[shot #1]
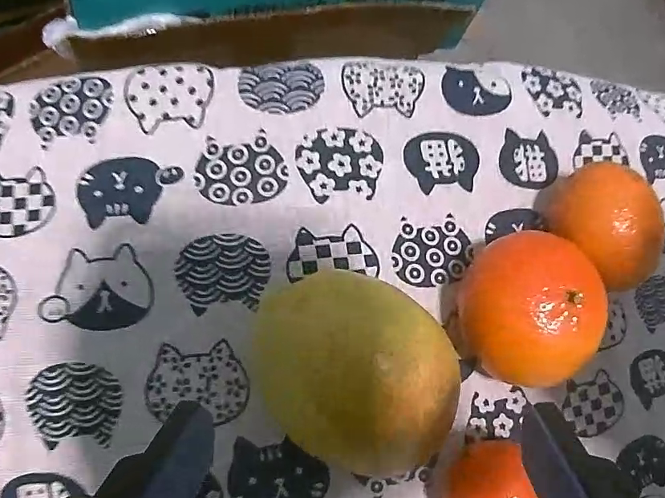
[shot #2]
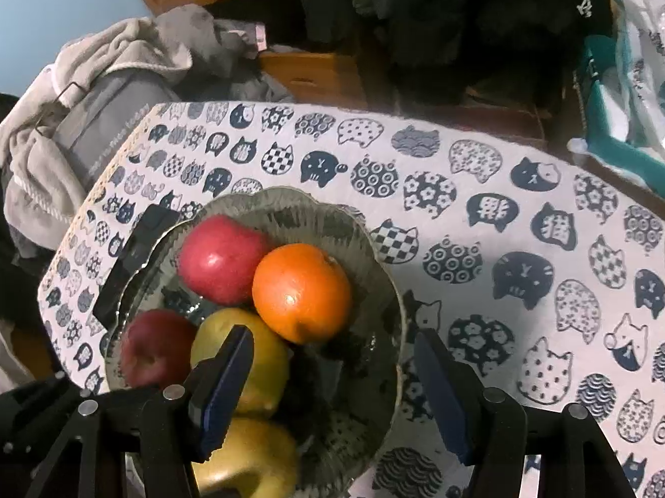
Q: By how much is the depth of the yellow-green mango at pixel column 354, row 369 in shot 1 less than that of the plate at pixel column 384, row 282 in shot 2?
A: 2.5 cm.
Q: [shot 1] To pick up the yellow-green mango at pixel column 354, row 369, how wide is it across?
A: 7.2 cm.
